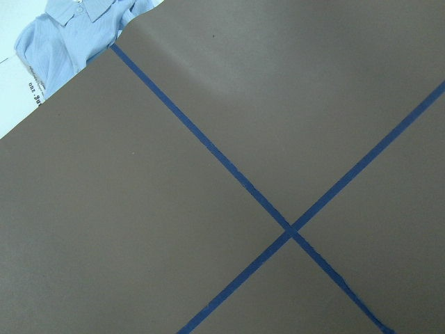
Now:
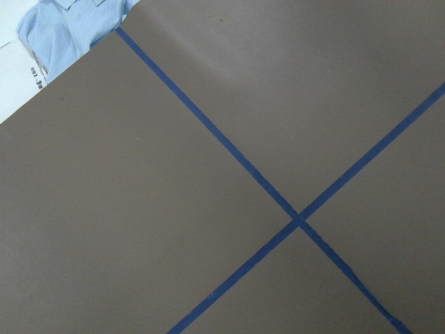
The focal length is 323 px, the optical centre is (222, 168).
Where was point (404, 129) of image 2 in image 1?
[328, 201]
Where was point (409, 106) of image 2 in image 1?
[330, 179]
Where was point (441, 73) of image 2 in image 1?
[355, 147]
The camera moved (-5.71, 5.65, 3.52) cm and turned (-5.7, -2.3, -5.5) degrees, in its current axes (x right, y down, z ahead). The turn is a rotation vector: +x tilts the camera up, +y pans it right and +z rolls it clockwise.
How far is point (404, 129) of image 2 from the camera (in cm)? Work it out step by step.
Same point in image 1: (328, 201)
Lens distortion: small
Corrected for the turn = (328, 201) rotated by (5.7, 2.3, 5.5) degrees = (340, 180)
Shift in x = 340 − 404 = -64 px
Pixels from centre = 340 − 222 = 118 px
Depth = (focal length × move right − pixels from centre × move ahead) / shift = (323 × (-5.71) − 118 × 3.52) / (-64) = (-1844.33 − 415.36) / (-64) = -2259.69 / (-64) = 35.3 cm
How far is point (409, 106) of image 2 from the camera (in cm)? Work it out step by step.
Same point in image 1: (330, 179)
Lens distortion: small
Corrected for the turn = (330, 179) rotated by (5.7, 2.3, 5.5) degrees = (345, 158)
Shift in x = 345 − 409 = -64 px
Pixels from centre = 345 − 222 = 123 px
Depth = (focal length × move right − pixels from centre × move ahead) / shift = (323 × (-5.71) − 123 × 3.52) / (-64) = (-1844.33 − 432.96) / (-64) = -2277.29 / (-64) = 35.6 cm
